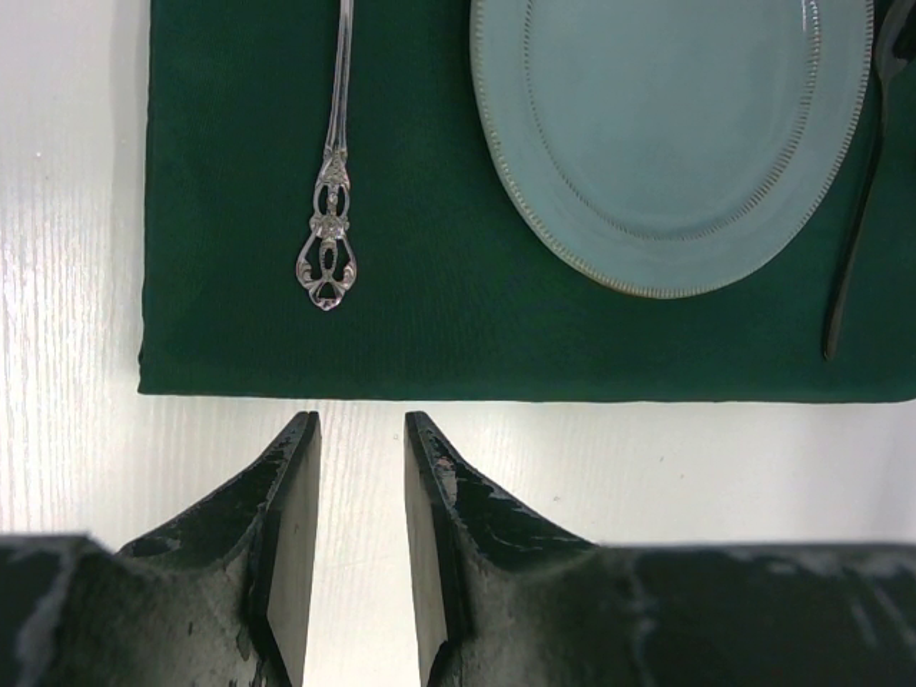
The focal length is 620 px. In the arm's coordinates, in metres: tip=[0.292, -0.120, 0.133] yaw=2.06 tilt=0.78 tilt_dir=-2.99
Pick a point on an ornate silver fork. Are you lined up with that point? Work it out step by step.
Ornate silver fork: pixel (335, 271)
Spot straight below the gripper: (279, 351)
Gap right in the image ≈ 0.024 m
Gap up in the image ≈ 0.032 m
Image right, in the arm's axes = (cos(yaw), sin(yaw)) = (cos(2.06), sin(2.06)) = (-0.470, 0.883)
Image up, in the arm's axes = (-sin(yaw), cos(yaw)) = (-0.883, -0.470)
Move = gap right · image right + gap up · image up = 0.024 · (-0.470, 0.883) + 0.032 · (-0.883, -0.470) = (-0.040, 0.006) m
New position = tip + move = (0.292, -0.120) + (-0.040, 0.006) = (0.252, -0.114) m
Distance to move = √((-0.040)² + 0.006²) = 0.040 m
Lined up (within 0.02 m)? 0.040 ≥ 0.02, so no
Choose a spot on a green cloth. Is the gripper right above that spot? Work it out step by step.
Green cloth: pixel (467, 321)
Spot straight below the gripper: (279, 351)
Gap right in the image ≈ 0.086 m
Gap up in the image ≈ 0.009 m
Image right, in the arm's axes = (cos(yaw), sin(yaw)) = (cos(2.06), sin(2.06)) = (-0.470, 0.883)
Image up, in the arm's axes = (-sin(yaw), cos(yaw)) = (-0.883, -0.470)
Move = gap right · image right + gap up · image up = 0.086 · (-0.470, 0.883) + 0.009 · (-0.883, -0.470) = (-0.048, 0.072) m
New position = tip + move = (0.292, -0.120) + (-0.048, 0.072) = (0.244, -0.048) m
Distance to move = √((-0.048)² + 0.072²) = 0.087 m
Lined up (within 0.02 m)? 0.087 ≥ 0.02, so no
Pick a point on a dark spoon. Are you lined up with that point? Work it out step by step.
Dark spoon: pixel (913, 35)
Spot straight below the gripper: (279, 351)
Gap right in the image ≈ 0.337 m
Gap up in the image ≈ 0.150 m
Image right, in the arm's axes = (cos(yaw), sin(yaw)) = (cos(2.06), sin(2.06)) = (-0.470, 0.883)
Image up, in the arm's axes = (-sin(yaw), cos(yaw)) = (-0.883, -0.470)
Move = gap right · image right + gap up · image up = 0.337 · (-0.470, 0.883) + 0.150 · (-0.883, -0.470) = (-0.291, 0.227) m
New position = tip + move = (0.292, -0.120) + (-0.291, 0.227) = (0.001, 0.107) m
Distance to move = √((-0.291)² + 0.227²) = 0.369 m
Lined up (within 0.02 m)? 0.369 ≥ 0.02, so no
